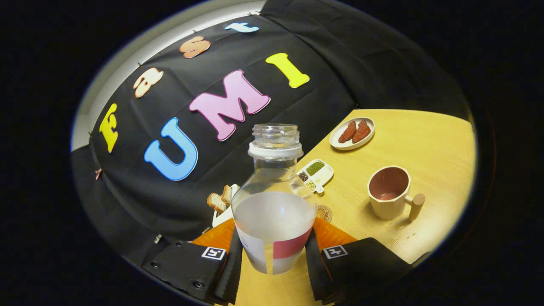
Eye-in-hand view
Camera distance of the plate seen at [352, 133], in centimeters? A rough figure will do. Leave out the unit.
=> 51
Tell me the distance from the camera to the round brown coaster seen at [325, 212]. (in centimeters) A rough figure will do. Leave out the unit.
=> 33
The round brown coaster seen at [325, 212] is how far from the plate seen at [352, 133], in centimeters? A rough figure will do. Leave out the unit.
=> 39
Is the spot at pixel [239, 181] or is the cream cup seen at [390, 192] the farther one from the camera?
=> spot at pixel [239, 181]
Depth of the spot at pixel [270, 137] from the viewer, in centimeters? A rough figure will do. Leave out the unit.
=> 8
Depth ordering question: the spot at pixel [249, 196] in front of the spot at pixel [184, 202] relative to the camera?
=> yes
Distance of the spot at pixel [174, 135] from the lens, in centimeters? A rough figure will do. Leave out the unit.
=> 56
